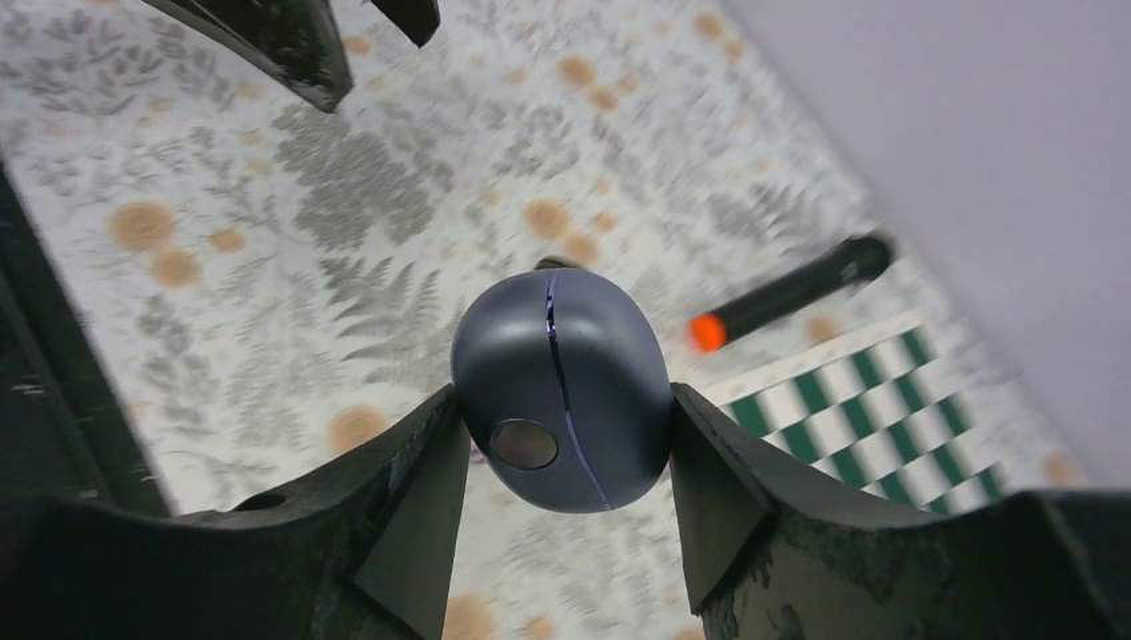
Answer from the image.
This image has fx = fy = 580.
The width of the glossy black oval charging case is 5 centimetres.
The glossy black oval charging case lies at roughly 11 centimetres from the camera.
